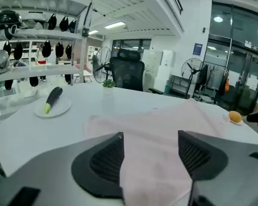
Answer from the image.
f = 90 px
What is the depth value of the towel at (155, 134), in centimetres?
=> ~27.6 centimetres
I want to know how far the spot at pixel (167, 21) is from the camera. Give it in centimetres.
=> ~181.2 centimetres
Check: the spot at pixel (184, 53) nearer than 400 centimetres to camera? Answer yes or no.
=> yes
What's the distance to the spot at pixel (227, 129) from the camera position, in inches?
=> ~10.3 inches
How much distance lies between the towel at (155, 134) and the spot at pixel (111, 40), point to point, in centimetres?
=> ~616.4 centimetres
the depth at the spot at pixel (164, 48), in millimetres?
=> ~3083 millimetres
